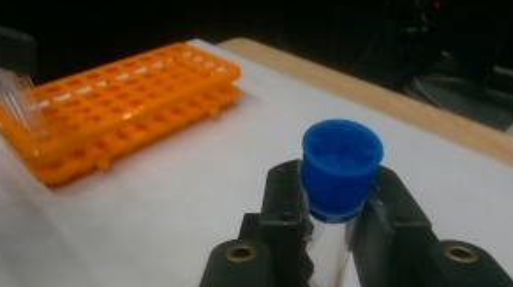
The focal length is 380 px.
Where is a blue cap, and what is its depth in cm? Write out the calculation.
Location: (344, 150)
Edge pixels: (342, 120), (342, 220)
Size in pixels = 220 - 120 = 100 px
Physical size ≈ 2.1 cm
Depth = focal length × physical size / size in pixels = 380 × 2.1 / 100 = 8.0 cm
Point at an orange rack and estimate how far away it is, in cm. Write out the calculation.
Location: (113, 108)
Edge pixels: (11, 147), (238, 75)
Size in pixels = √((238 - 11)² + (147 - 75)²) = 238 px
Physical size ≈ 23.2 cm
Depth = focal length × physical size / size in pixels = 380 × 23.2 / 238 = 37.0 cm
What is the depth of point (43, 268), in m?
0.283
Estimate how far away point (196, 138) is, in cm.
41.9
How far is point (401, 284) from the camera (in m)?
0.078
